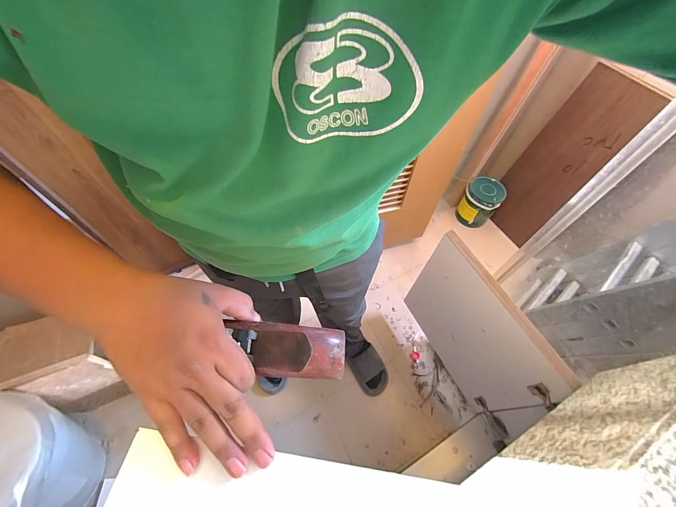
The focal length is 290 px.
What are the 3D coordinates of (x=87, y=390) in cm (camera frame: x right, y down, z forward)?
(-78.9, 43.4, 92.3)

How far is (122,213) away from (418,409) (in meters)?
1.225

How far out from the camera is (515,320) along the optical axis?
65.4 centimetres

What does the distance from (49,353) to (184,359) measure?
876 mm

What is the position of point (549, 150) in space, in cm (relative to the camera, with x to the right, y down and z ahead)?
(95.1, -46.3, 131.6)

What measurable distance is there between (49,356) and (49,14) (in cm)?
96.6

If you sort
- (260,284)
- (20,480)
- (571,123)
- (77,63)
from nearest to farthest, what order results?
(77,63) < (260,284) < (20,480) < (571,123)

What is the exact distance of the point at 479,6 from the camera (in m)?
0.138

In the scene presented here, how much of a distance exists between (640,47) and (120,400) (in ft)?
4.772

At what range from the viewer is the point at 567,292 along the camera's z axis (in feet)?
3.976

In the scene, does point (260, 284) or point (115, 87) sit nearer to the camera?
point (115, 87)

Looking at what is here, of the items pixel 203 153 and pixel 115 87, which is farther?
pixel 203 153

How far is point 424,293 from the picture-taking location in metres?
0.988

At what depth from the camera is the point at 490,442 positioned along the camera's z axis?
90.1 cm

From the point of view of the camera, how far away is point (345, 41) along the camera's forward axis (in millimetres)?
159

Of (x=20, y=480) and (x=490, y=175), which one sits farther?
(x=490, y=175)

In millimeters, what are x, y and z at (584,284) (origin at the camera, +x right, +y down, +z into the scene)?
(972, 121, 1154)

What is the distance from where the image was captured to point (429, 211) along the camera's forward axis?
133.8 cm

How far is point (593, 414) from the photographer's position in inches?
16.36

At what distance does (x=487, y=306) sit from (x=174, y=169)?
74.6 cm

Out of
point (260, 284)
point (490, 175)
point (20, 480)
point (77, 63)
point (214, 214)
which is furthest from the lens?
point (490, 175)

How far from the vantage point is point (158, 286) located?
0.231 m

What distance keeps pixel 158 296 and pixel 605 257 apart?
1.443 m
